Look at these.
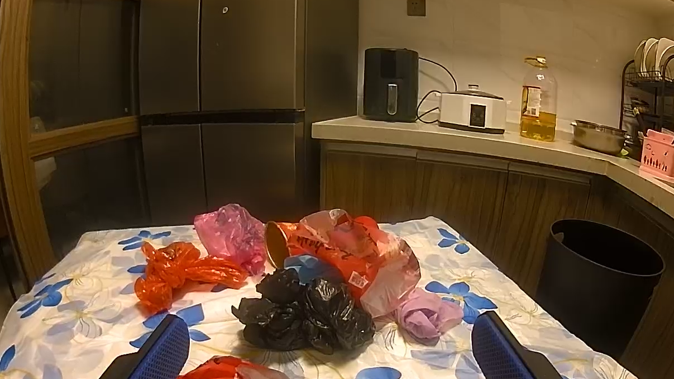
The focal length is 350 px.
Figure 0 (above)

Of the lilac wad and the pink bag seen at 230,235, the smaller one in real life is the lilac wad.
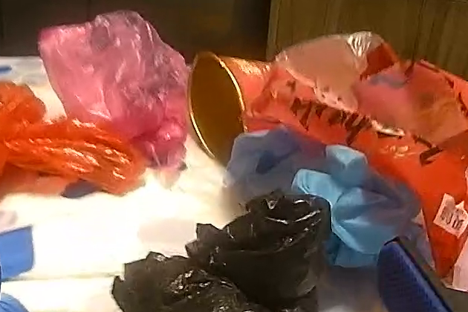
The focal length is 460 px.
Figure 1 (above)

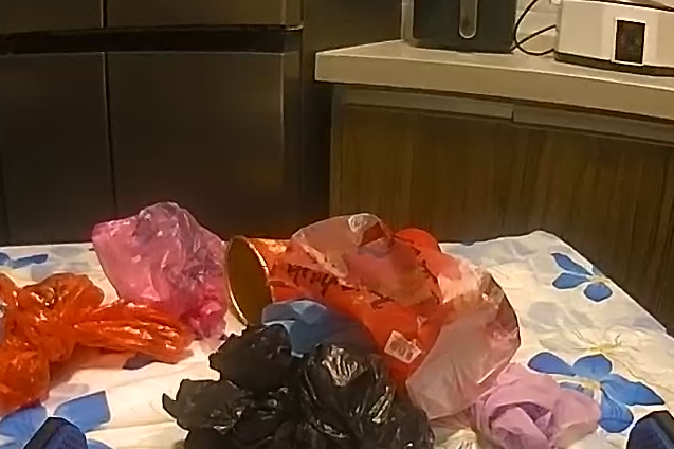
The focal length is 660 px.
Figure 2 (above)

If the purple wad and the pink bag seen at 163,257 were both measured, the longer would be the pink bag.
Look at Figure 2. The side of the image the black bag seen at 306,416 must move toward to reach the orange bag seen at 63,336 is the left.
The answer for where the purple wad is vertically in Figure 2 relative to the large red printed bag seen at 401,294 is down.
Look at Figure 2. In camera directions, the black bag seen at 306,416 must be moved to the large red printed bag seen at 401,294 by 0.051 m right, 0.057 m up and 0.058 m forward.
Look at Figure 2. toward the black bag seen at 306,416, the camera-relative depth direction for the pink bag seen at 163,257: closer
